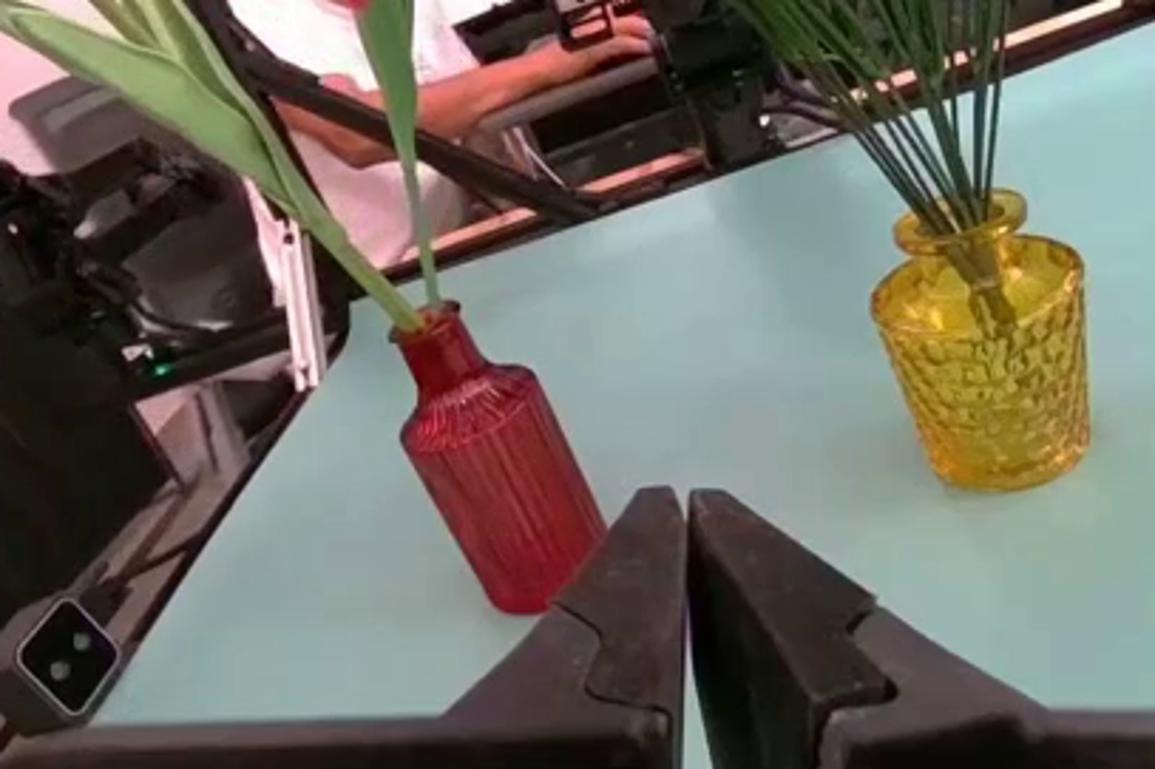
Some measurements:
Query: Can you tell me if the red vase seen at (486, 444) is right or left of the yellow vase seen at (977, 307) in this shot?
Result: left
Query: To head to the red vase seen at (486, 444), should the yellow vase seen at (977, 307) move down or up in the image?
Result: down
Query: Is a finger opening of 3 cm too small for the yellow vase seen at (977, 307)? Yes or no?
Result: Yes.
